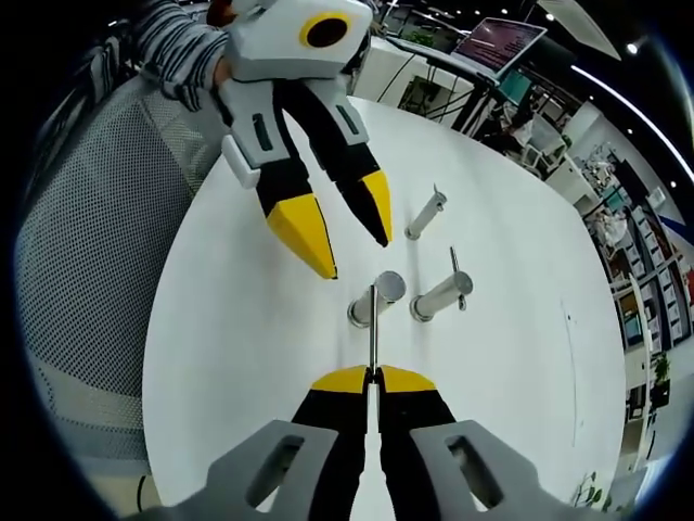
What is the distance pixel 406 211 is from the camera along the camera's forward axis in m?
0.27

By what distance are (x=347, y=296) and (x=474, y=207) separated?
0.840 ft

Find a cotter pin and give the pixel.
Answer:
(373, 327)

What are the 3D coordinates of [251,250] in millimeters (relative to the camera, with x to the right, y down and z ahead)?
(-99, -14, 190)

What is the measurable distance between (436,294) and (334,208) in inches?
5.39

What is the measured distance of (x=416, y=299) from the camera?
210 mm

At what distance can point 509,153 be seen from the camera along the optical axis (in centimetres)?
176.3

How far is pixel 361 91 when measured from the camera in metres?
1.49

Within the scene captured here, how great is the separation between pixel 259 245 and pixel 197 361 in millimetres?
116

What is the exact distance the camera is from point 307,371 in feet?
0.52

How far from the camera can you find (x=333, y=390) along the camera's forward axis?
83mm

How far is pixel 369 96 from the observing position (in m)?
1.51

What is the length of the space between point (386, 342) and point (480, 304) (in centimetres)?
12.6

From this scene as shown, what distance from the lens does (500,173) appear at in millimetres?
443

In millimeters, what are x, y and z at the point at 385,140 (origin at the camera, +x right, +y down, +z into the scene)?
(41, -209, 343)

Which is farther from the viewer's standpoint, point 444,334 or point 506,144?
point 506,144

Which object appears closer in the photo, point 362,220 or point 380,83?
point 362,220

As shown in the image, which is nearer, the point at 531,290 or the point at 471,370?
the point at 471,370
